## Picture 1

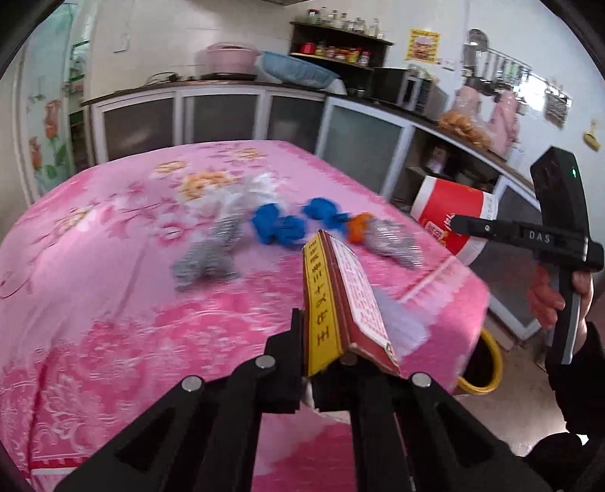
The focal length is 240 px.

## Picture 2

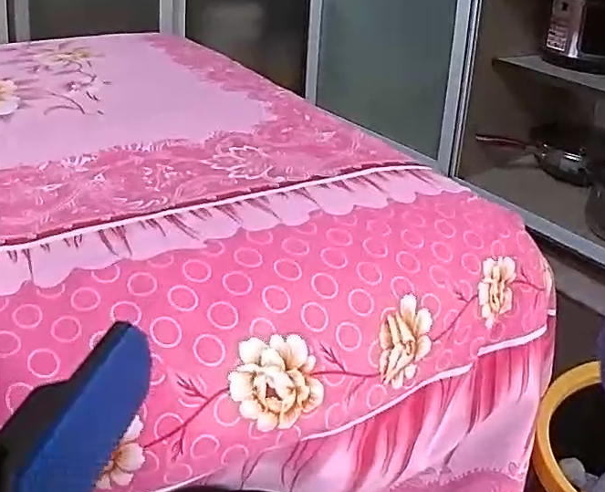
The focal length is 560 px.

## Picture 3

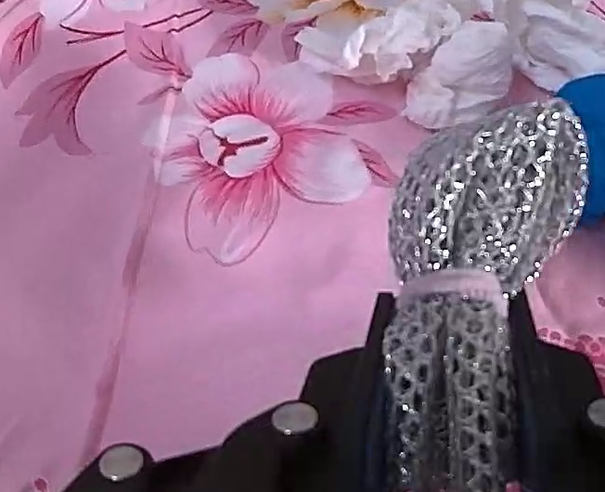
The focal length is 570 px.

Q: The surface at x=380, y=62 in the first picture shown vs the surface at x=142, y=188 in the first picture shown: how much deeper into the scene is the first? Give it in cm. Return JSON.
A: {"result_cm": 105.7}
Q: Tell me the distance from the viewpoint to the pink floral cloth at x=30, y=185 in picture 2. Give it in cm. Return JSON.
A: {"result_cm": 36.1}
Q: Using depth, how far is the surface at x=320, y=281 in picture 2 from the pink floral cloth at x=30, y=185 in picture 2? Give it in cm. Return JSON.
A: {"result_cm": 21.8}
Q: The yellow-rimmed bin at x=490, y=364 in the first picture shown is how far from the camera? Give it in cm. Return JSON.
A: {"result_cm": 51.1}
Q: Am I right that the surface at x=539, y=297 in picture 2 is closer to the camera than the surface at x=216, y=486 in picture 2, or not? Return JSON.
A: {"result": false}
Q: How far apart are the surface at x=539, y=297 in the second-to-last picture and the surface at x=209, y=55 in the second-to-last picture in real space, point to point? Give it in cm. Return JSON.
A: {"result_cm": 54.7}
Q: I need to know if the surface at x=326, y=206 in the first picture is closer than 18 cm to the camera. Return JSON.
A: {"result": false}
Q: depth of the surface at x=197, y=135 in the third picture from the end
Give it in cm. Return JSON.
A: {"result_cm": 103.2}
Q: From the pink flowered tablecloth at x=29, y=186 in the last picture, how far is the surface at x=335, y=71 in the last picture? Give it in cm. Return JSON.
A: {"result_cm": 14.0}
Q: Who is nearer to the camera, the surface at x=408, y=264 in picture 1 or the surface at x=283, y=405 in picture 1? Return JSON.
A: {"result": "surface at x=283, y=405 in picture 1"}
